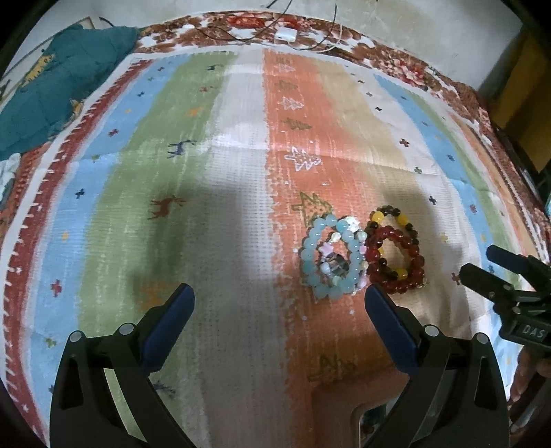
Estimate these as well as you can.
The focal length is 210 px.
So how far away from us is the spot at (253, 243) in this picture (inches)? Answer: Close to 7.0 in.
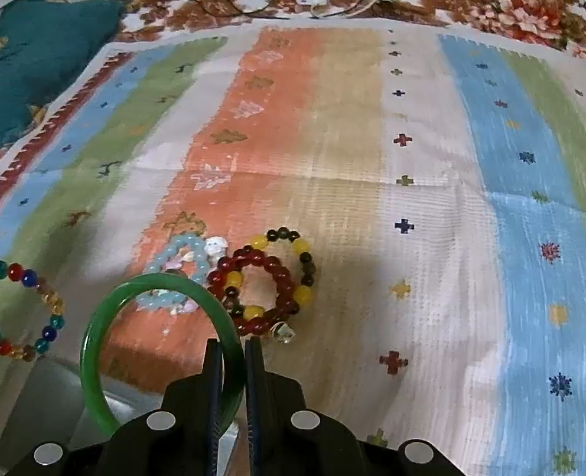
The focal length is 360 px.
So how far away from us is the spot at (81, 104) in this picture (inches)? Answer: Close to 21.6 in.
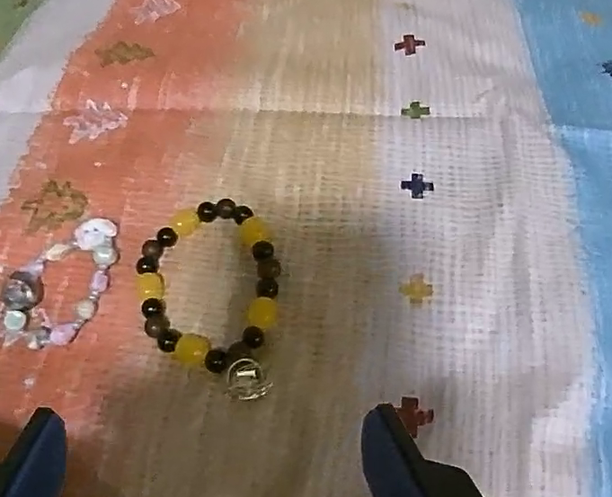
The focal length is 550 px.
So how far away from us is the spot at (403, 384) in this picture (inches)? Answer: Close to 8.7 in.
